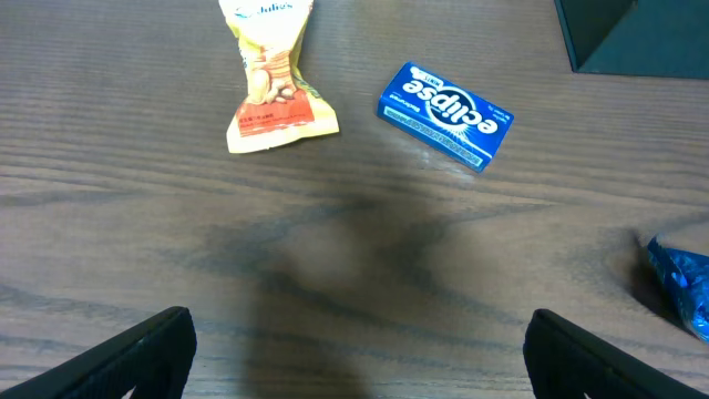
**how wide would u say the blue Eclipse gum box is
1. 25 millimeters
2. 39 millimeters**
2

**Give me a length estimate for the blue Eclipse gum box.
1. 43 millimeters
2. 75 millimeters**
2

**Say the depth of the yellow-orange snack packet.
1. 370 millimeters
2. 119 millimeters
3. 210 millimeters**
3

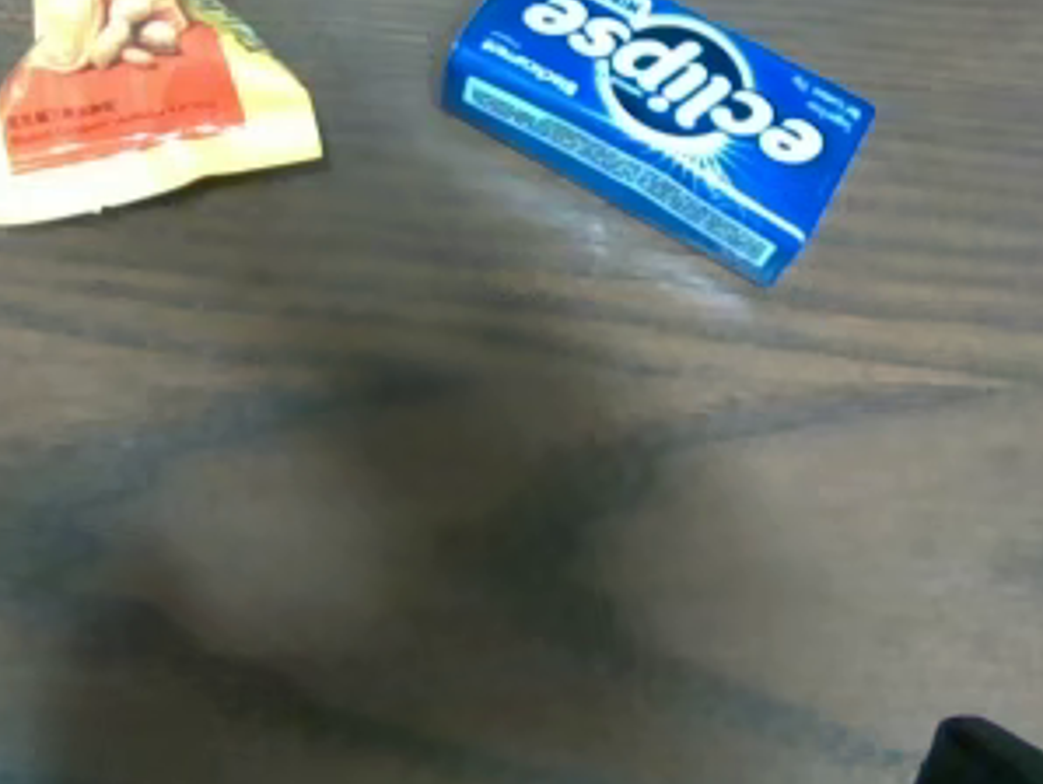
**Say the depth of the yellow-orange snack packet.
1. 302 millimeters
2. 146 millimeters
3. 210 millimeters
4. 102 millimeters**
3

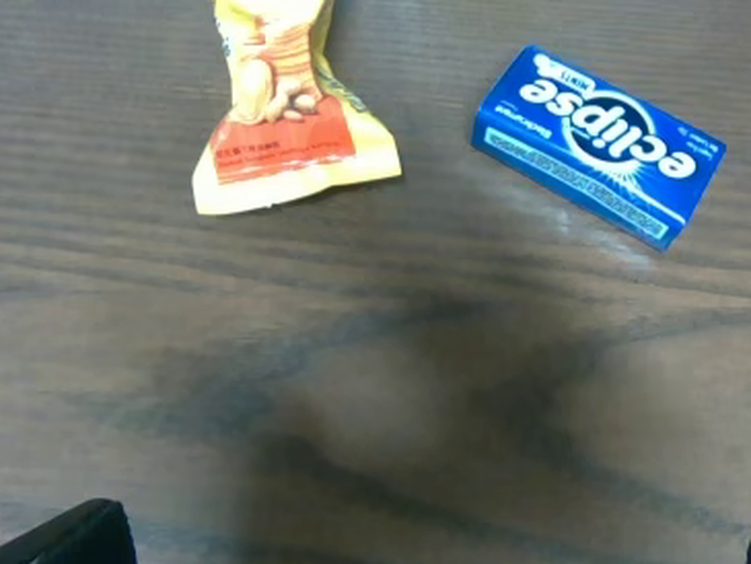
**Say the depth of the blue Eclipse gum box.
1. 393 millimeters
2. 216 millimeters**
2

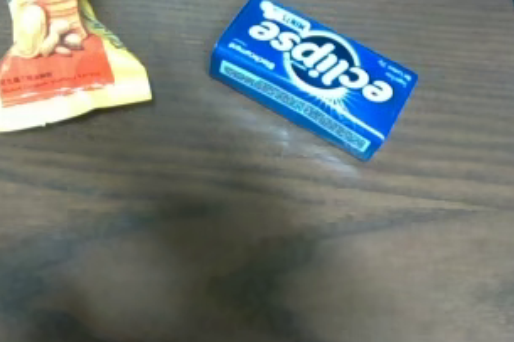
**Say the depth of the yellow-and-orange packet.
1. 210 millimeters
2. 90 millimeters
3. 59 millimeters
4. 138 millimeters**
1

